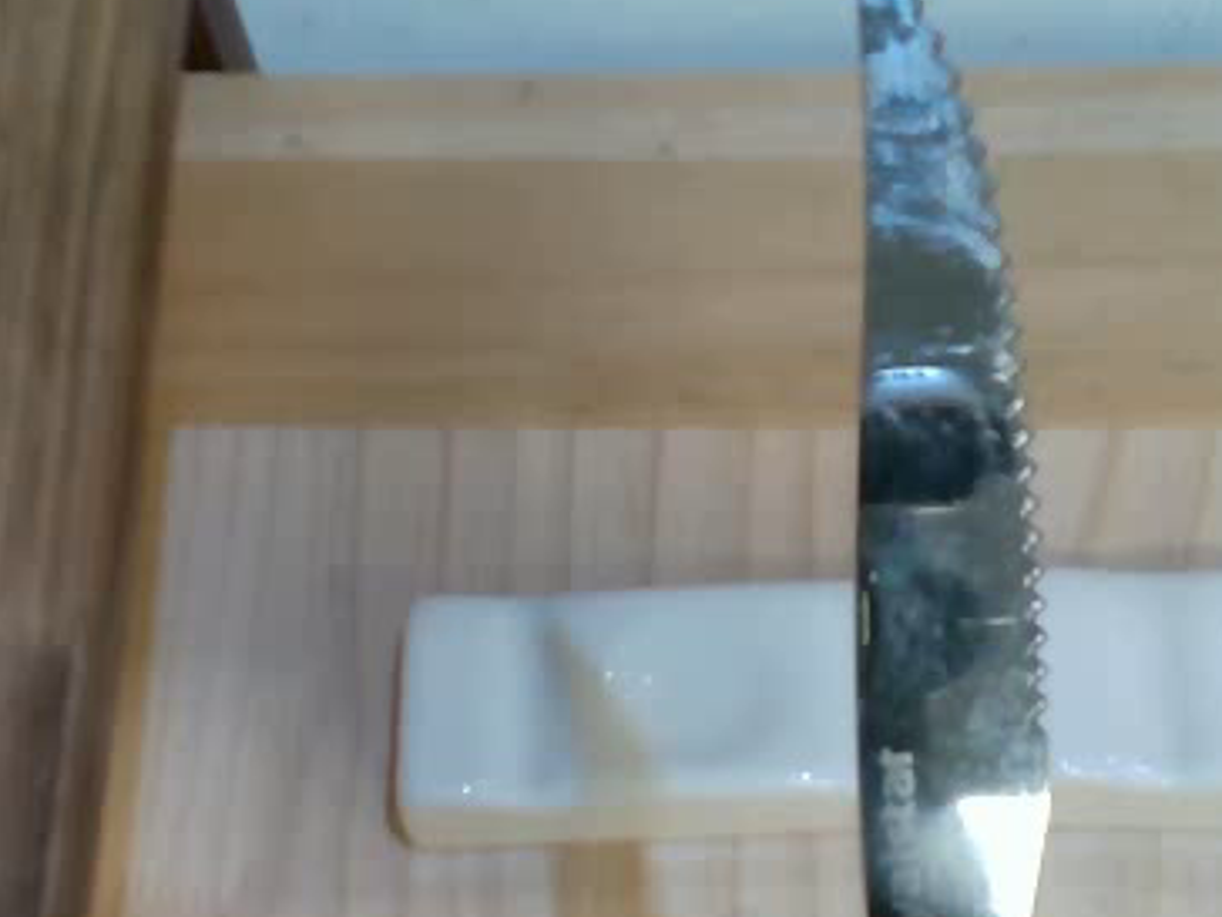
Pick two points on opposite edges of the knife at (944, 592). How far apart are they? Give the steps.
Real size ~ 1.5 cm
Edge pixels: (857, 592), (1035, 592)
Apparent size = 1035 - 857 = 178 px
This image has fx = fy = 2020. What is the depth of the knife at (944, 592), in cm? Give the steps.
Distance = focal length * real size / apparent size = 2020 * 1.5 / 178 = 17.0 cm
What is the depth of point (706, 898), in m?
0.362
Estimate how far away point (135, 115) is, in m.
0.289
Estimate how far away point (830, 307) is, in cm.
34.3
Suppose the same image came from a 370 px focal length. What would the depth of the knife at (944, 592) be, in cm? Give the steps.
Distance = focal length * real size / apparent size = 370 * 1.5 / 178 = 3.1 cm
